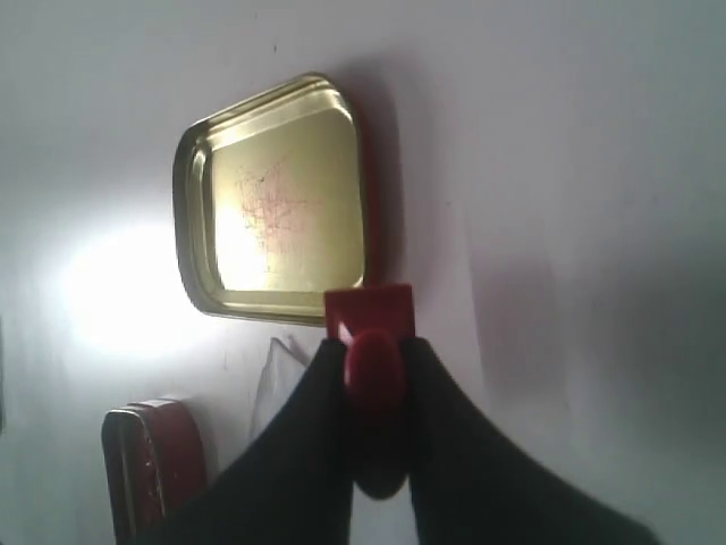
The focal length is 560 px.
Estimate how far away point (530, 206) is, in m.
0.147
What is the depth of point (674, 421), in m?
0.124
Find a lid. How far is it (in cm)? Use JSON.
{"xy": [270, 198], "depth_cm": 22.8}
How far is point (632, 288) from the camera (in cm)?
12.9
